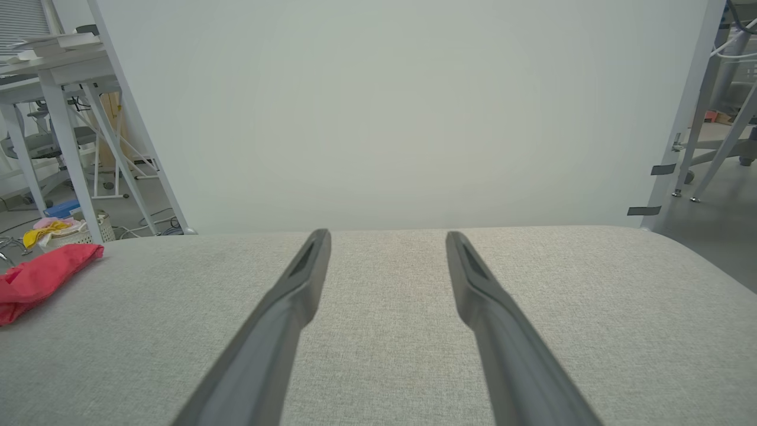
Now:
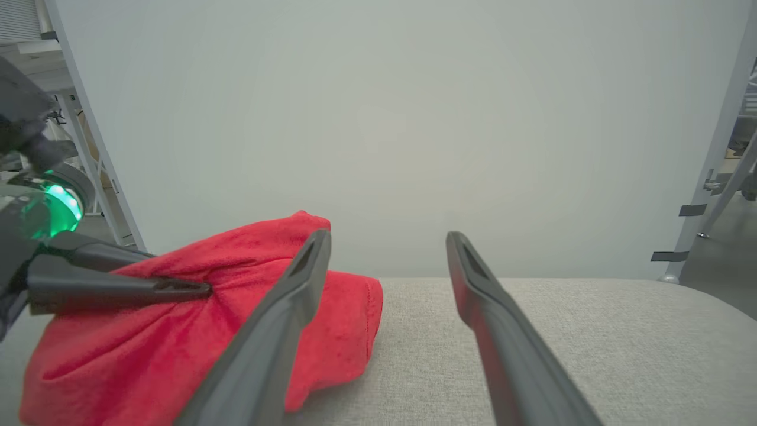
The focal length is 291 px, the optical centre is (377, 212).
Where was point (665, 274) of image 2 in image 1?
[640, 226]
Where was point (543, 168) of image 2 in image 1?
[531, 136]
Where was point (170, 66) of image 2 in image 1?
[204, 56]
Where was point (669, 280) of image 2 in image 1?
[644, 230]
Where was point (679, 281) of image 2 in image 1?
[652, 231]
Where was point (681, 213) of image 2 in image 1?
[652, 172]
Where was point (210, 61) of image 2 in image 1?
[240, 50]
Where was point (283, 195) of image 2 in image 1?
[306, 167]
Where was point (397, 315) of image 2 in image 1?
[409, 251]
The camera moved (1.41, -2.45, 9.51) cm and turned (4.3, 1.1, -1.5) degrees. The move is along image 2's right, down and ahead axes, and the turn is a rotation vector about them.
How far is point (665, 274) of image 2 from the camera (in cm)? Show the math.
In image 1: (640, 226)
Lens distortion: too large to triangulate
Depth by eye ≈ 54.0 cm
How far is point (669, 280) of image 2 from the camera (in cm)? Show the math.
In image 1: (644, 230)
Lens distortion: too large to triangulate
Depth by eye ≈ 53.4 cm
